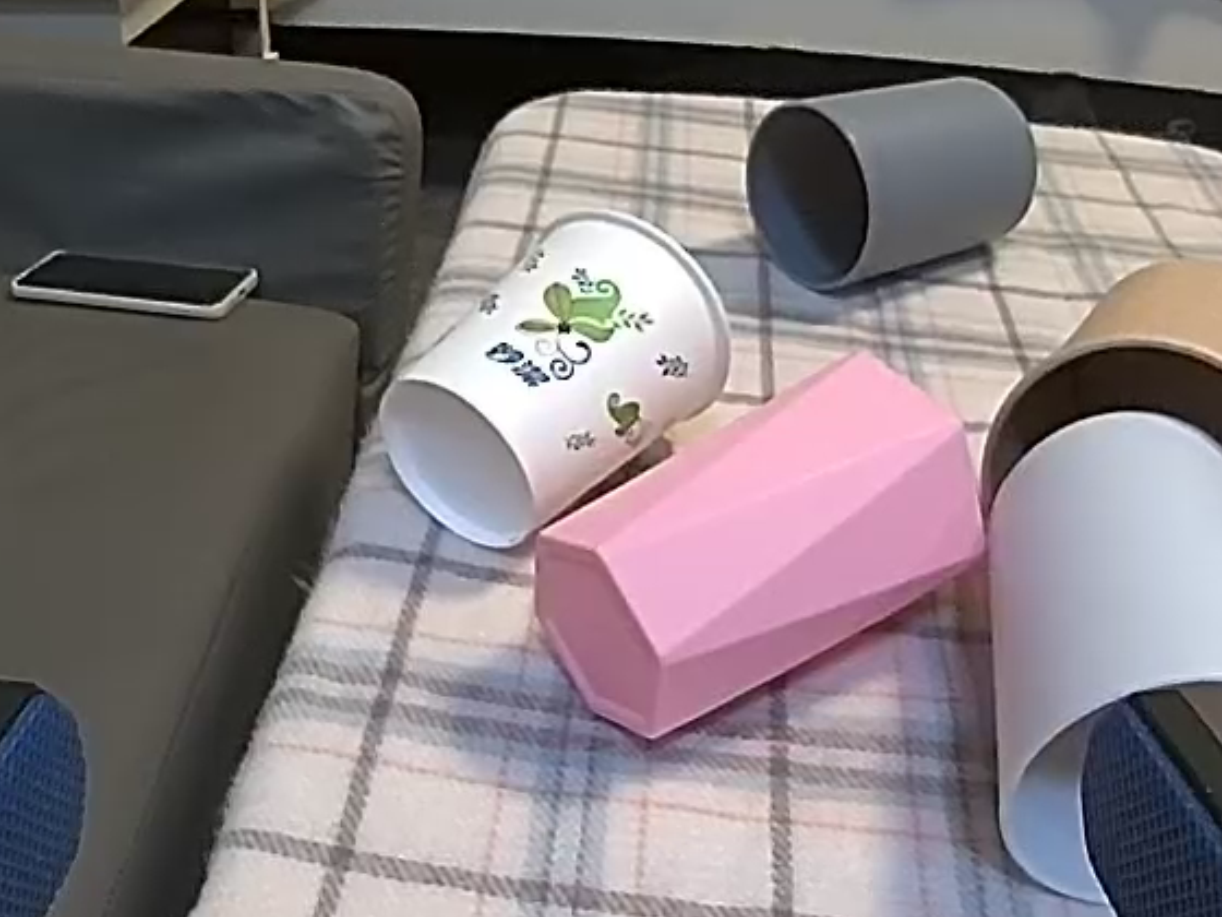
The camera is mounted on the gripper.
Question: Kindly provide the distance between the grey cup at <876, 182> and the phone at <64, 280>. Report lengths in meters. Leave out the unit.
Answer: 0.624

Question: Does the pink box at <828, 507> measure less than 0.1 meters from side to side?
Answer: yes

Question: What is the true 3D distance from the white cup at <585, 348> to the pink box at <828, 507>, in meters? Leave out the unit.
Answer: 0.083

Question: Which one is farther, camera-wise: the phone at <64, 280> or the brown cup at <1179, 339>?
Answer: phone

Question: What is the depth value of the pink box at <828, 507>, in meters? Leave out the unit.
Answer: 0.298

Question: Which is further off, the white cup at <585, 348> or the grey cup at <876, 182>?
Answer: grey cup

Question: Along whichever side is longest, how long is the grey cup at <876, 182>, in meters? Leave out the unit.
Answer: 0.115

